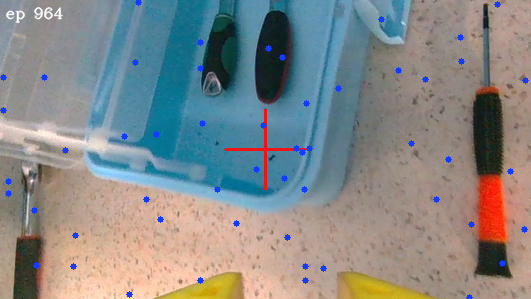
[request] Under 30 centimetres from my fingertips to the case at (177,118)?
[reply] yes
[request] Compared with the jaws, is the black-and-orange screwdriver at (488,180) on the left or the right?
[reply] Right, judging by the image.
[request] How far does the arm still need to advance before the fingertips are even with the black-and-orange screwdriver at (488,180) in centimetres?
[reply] The black-and-orange screwdriver at (488,180): 8 centimetres.
